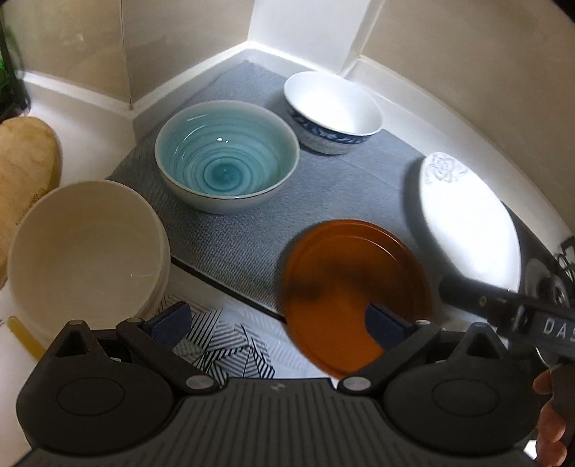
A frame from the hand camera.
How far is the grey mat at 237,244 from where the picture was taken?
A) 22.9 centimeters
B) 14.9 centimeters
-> A
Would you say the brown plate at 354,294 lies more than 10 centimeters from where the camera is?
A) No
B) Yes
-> B
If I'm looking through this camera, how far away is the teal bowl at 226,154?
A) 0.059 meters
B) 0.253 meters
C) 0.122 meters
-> B
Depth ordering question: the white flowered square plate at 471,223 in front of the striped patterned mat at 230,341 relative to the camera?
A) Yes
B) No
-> B
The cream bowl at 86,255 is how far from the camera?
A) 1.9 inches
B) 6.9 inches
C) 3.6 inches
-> B
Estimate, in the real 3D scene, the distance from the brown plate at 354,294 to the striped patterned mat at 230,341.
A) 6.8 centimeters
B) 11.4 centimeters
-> B
